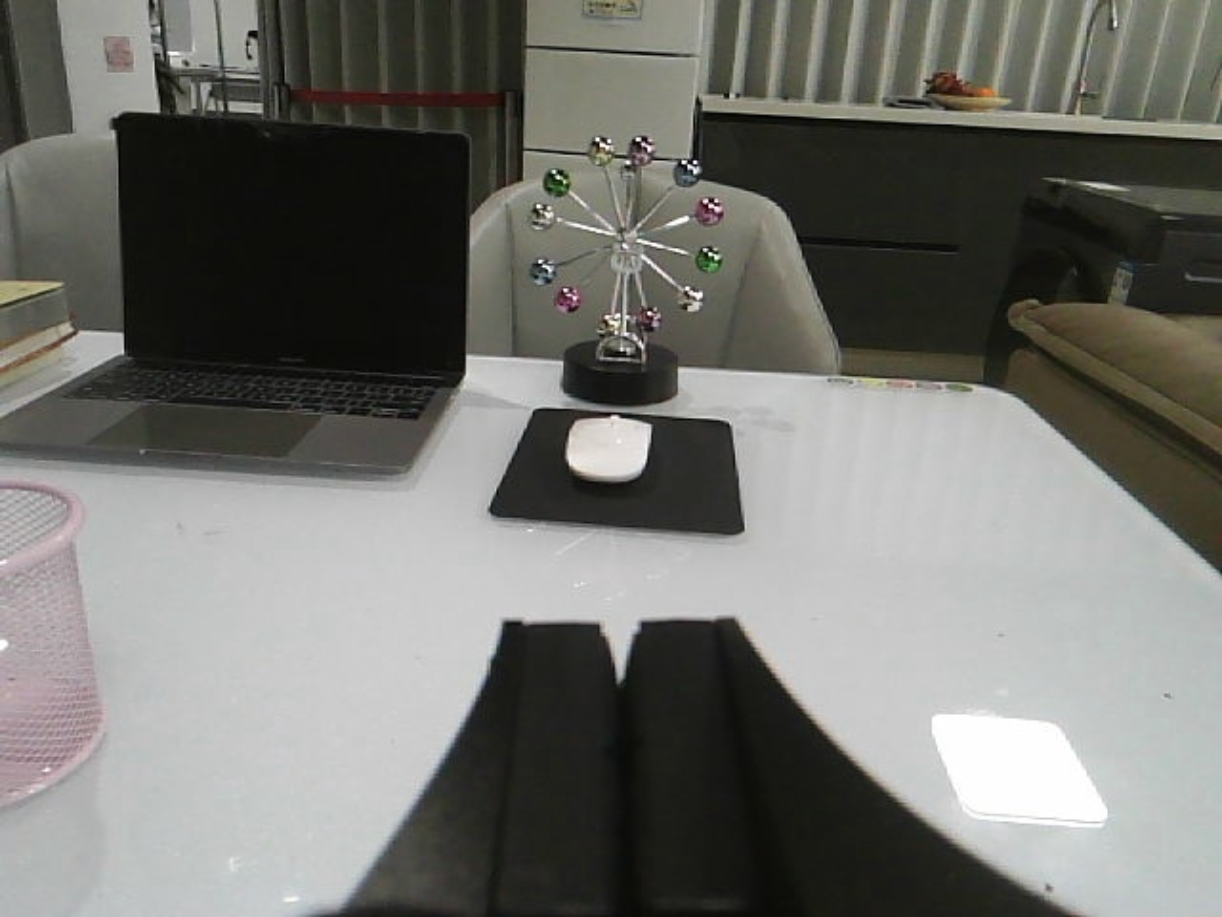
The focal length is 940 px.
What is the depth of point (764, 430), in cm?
77.2
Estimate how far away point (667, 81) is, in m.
3.189
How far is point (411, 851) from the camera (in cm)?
7.7
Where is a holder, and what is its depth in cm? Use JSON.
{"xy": [39, 640], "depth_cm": 34.6}
